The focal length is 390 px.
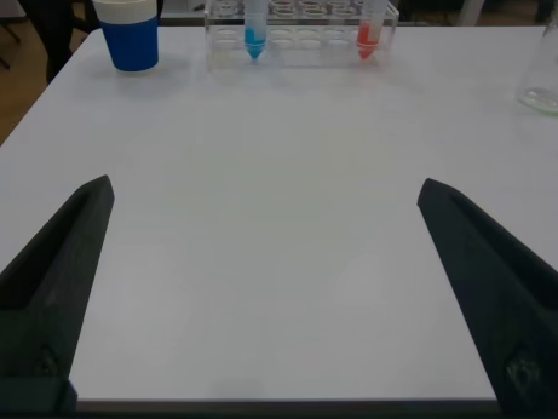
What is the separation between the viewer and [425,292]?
0.28 metres

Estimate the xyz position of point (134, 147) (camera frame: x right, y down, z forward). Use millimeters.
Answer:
(-143, -62, 375)

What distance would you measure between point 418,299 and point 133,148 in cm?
28.3

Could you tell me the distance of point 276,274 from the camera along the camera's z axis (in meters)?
0.28

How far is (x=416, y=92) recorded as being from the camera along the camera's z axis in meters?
0.49

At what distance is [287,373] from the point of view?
0.747 feet

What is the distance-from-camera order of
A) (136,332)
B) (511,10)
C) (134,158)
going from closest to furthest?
(136,332) → (134,158) → (511,10)

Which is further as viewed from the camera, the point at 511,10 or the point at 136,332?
the point at 511,10

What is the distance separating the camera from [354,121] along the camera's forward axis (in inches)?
17.09

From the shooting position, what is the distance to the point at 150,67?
49.4 centimetres

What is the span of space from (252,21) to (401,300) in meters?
0.37

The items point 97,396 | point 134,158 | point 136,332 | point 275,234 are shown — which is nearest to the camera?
point 97,396

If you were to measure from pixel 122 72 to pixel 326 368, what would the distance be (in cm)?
44.1

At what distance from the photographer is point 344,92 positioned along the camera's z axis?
18.90 inches

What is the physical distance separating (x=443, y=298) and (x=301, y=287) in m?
0.09

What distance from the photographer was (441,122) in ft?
1.45

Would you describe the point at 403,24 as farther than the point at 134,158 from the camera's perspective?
Yes

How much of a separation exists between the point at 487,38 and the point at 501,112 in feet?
0.78

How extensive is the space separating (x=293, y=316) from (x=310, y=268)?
0.04 m

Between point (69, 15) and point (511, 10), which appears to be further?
point (511, 10)

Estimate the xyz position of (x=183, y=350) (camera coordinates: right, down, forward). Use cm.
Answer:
(-5.8, 8.5, 23.1)

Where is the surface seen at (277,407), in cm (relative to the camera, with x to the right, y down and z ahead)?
(-0.1, 10.9, 21.7)

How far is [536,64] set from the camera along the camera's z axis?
0.45m
